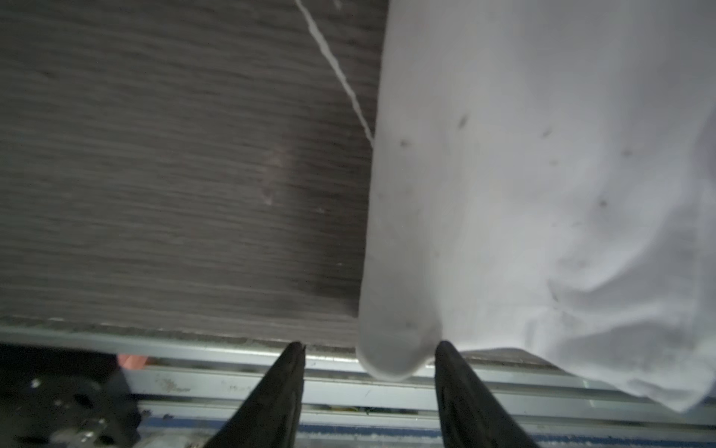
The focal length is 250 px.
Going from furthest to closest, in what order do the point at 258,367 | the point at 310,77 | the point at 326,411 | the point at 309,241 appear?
the point at 326,411 > the point at 258,367 > the point at 309,241 > the point at 310,77

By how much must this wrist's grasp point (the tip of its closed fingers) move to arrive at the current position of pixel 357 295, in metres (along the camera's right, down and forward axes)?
(-0.002, -0.020, 0.009)

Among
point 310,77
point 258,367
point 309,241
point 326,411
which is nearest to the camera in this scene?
point 310,77

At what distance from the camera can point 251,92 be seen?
6.7 cm

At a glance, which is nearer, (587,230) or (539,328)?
(587,230)

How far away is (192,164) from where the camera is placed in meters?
0.076

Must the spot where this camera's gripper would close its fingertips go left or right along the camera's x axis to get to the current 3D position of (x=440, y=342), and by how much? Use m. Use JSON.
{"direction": "right", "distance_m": 0.029}

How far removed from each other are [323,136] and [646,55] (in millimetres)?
81

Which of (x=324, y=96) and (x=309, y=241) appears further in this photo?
(x=309, y=241)

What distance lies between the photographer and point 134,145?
2.85 inches

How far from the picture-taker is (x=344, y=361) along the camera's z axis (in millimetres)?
122

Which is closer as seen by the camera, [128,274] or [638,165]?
[638,165]

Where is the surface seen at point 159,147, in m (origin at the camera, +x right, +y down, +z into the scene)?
(-0.059, -0.019, 0.073)

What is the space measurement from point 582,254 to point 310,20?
106 mm

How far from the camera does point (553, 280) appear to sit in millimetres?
91

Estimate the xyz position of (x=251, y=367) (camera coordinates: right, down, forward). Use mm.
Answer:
(-53, 68, 121)

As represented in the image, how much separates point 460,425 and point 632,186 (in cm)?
8.3

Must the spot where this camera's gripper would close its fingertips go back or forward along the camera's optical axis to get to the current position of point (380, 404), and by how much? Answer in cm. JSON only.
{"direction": "forward", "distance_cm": 4.6}

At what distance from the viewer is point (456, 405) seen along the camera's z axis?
75mm

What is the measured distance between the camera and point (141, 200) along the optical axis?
8.0 cm

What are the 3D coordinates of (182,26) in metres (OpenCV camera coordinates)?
(-0.043, -0.043, 0.060)

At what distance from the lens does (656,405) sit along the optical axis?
0.517 feet

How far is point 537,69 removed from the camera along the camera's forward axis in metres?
0.061

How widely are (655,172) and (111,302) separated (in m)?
0.189

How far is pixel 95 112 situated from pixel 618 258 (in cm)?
16.5

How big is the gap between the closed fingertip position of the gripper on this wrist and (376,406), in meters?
0.069
